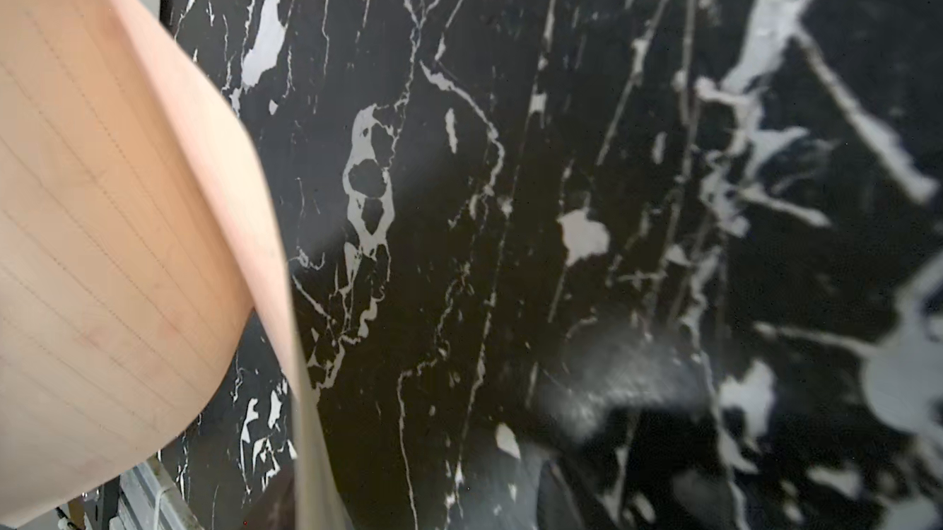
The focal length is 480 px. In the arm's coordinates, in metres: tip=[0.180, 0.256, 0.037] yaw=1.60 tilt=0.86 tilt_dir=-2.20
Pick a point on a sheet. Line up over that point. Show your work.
Sheet: at (317, 513)
Where the gripper would land: (508, 433)
Offset right in the image ≈ -0.017 m
Offset up in the image ≈ -0.008 m
Image right, in the arm's axes = (cos(yaw), sin(yaw)) = (cos(1.60), sin(1.60)) = (-0.029, 1.000)
Image up, in the arm's axes = (-sin(yaw), cos(yaw)) = (-1.000, -0.029)
Move = offset right · image right + offset up · image up = -0.017 · (-0.029, 1.000) + (-0.008) · (-1.000, -0.029) = (0.008, -0.017) m
Goal = tip + move = (0.180, 0.256) + (0.008, -0.017) = (0.188, 0.239) m
Length of the move = √(0.008² + (-0.017)²) = 0.019 m
Lined up before moving (within 0.02 m)? 0.019 < 0.02, so yes
